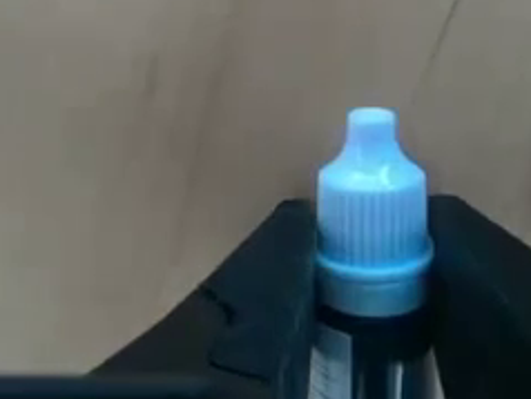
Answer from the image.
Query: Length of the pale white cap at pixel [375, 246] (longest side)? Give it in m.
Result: 0.03 metres
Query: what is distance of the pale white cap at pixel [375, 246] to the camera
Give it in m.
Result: 0.09 metres
